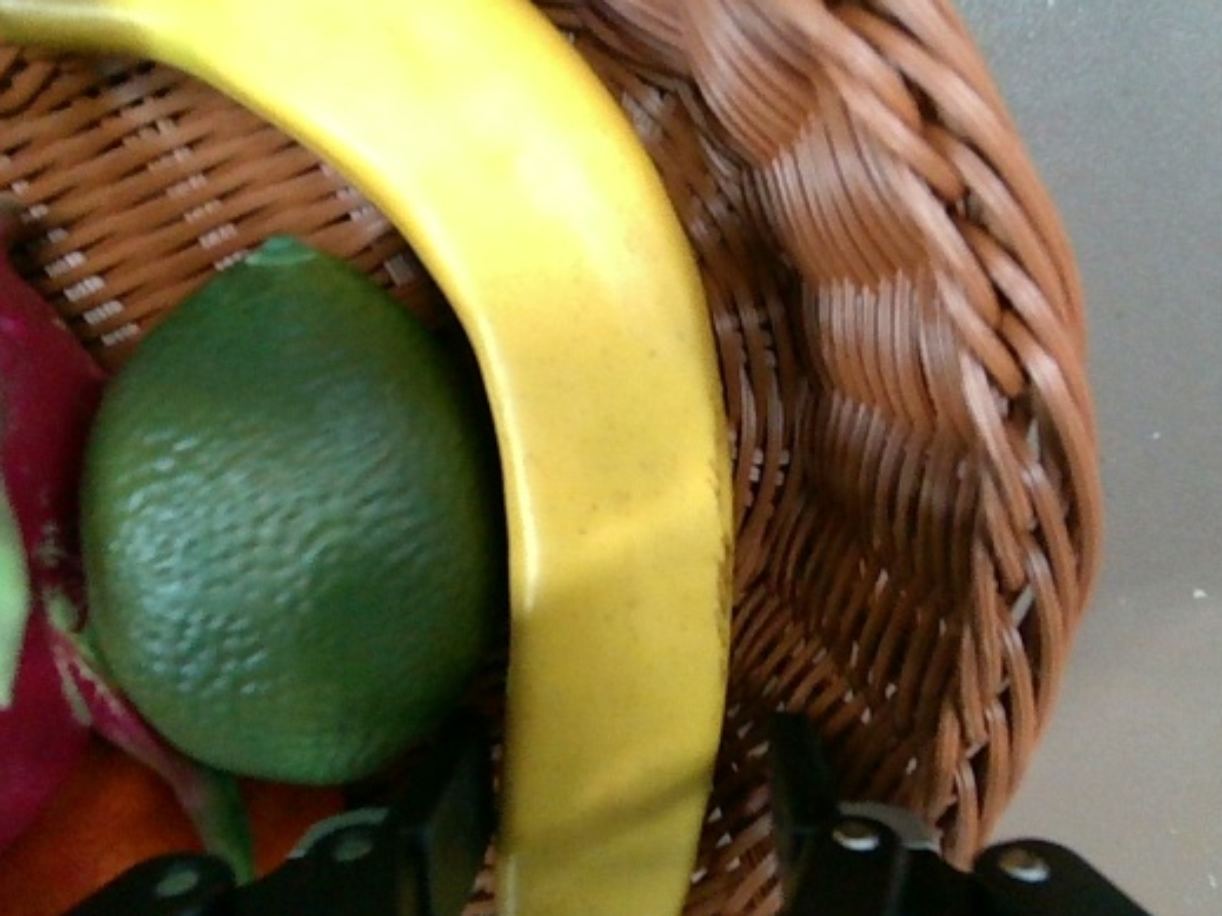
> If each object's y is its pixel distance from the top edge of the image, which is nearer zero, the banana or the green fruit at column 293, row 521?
The banana
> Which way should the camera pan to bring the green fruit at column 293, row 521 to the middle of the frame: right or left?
Left
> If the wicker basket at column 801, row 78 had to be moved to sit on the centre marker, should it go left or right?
Left
